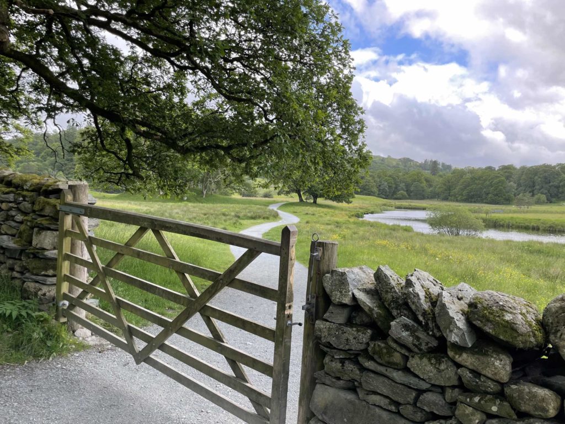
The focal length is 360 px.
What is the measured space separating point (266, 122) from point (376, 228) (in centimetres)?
2246

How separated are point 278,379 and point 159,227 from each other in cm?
197

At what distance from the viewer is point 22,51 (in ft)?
34.7

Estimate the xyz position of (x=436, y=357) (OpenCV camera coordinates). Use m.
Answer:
(1.03, 0.97, 2.39)

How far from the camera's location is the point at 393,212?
79.0m

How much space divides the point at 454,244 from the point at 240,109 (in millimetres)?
17888

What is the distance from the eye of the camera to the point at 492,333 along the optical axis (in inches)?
86.2

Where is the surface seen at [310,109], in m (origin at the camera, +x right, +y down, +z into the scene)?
(0.65, -2.42, 8.40)

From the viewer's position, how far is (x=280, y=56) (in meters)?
9.04

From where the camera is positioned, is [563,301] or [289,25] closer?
[563,301]

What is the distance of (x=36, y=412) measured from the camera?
3502 millimetres

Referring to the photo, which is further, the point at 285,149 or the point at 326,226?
the point at 326,226

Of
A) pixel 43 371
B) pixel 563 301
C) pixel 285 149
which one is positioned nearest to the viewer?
pixel 563 301

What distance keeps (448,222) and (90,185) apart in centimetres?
3130

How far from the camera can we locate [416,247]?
18328 mm

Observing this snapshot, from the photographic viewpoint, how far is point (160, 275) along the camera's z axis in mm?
8336

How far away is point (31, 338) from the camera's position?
4.66 m

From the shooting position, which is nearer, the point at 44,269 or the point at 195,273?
the point at 195,273

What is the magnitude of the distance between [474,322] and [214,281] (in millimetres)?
2157

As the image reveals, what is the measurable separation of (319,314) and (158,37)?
769cm

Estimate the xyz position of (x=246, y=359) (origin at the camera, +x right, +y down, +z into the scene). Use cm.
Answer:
(-32, 132, 319)

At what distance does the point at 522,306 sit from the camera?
230cm

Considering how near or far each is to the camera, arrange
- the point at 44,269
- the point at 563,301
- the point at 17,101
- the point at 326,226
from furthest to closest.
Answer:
1. the point at 326,226
2. the point at 17,101
3. the point at 44,269
4. the point at 563,301
